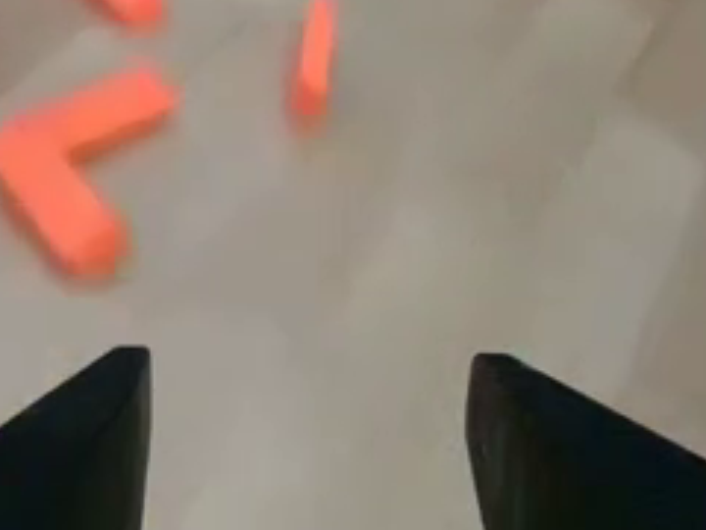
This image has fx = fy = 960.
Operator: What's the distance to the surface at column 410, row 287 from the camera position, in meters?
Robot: ~0.341m
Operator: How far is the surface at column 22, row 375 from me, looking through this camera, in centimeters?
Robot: ~27.7cm
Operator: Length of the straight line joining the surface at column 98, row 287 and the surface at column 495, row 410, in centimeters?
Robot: ~22.4cm
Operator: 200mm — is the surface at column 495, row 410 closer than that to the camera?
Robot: yes
